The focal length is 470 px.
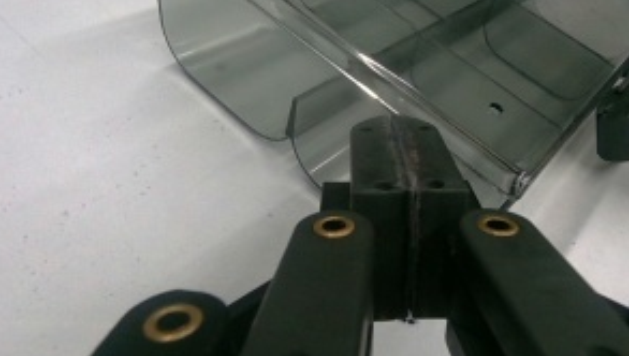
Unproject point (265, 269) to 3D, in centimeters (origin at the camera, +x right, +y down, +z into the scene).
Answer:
(-2.0, 3.8, 19.5)

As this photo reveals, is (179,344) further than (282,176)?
No

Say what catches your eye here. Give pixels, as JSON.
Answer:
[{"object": "box", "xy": [426, 16]}]

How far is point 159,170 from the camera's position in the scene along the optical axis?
21.8 centimetres

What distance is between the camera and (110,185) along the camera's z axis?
0.210m

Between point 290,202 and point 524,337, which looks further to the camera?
point 290,202

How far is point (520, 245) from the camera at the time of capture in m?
0.072

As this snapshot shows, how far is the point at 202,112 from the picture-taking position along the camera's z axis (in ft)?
0.792

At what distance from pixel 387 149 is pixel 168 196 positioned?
0.132 m

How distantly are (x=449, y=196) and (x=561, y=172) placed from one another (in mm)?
214

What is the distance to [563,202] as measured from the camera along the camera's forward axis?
25.0cm

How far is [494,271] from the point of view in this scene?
0.218 ft

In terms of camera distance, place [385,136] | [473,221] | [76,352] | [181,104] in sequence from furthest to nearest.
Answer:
1. [181,104]
2. [76,352]
3. [385,136]
4. [473,221]

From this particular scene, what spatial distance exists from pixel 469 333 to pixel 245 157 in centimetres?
16.5

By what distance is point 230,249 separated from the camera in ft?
0.653

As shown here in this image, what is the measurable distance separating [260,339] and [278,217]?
0.509 feet

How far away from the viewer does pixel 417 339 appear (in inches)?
7.78

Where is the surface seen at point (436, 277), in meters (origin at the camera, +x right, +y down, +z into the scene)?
(0.024, 0.019, 0.089)
